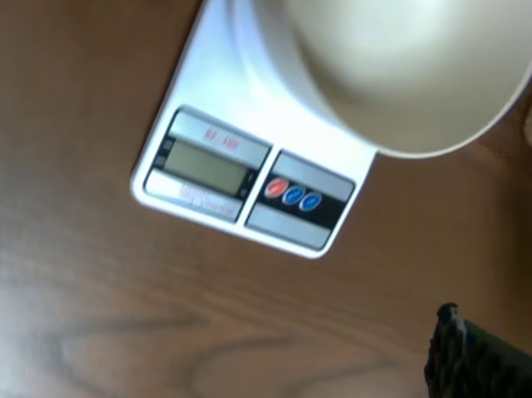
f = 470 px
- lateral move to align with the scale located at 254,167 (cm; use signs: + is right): 2.6
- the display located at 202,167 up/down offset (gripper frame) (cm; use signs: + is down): 4.8
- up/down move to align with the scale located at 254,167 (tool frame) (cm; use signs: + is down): 5.3
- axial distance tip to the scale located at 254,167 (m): 0.199
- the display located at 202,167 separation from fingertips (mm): 195
